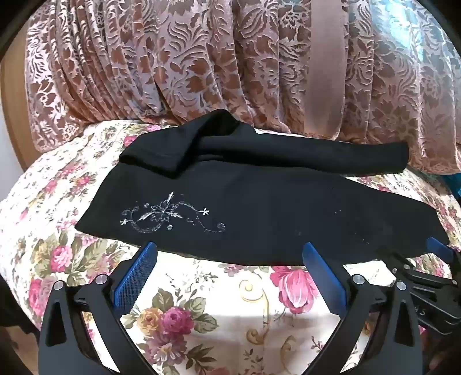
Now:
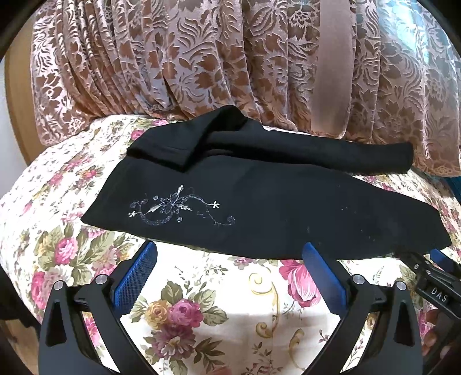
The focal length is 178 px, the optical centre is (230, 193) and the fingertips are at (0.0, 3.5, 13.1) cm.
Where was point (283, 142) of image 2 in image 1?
[275, 145]
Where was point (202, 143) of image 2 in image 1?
[192, 148]
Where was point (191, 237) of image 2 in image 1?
[181, 244]
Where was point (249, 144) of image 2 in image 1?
[240, 149]
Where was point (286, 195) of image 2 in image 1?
[277, 200]
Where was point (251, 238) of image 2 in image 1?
[241, 245]
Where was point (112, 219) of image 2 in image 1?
[105, 227]
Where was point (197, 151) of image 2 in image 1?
[188, 156]
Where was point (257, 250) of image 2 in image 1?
[247, 256]
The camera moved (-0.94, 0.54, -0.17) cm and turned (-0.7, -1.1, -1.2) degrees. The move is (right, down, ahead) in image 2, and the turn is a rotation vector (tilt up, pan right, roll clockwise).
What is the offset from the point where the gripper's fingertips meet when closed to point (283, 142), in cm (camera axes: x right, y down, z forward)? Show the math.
Same point in image 1: (275, 145)
Lens distortion: small
Without the rotation = (275, 145) rotated by (0.7, 1.1, 1.2) degrees = (280, 143)
Disparity in x = 280 - 283 = -3 px, too small to triangulate
Estimated depth: about 33.3 cm
Right of the camera: about 10.5 cm
Down from the camera: about -10.1 cm
From the fingertips = (right, down, depth) - fingertips = (10.5, -10.1, 33.3) - (0.0, 3.5, 13.1) = (10.5, -13.6, 20.2) cm
Between the fingers? no
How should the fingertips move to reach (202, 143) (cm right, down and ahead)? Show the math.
Same point in image 1: (192, 148)
Lens distortion: small
Without the rotation = (192, 148) rotated by (0.7, 1.1, 1.2) degrees = (196, 145)
Disparity in x = 196 - 202 = -6 px, too small to triangulate
Estimated depth: about 30.9 cm
Right of the camera: about -5.1 cm
Down from the camera: about -9.0 cm
From the fingertips = (right, down, depth) - fingertips = (-5.1, -9.0, 30.9) - (0.0, 3.5, 13.1) = (-5.1, -12.5, 17.8) cm
Between the fingers? no
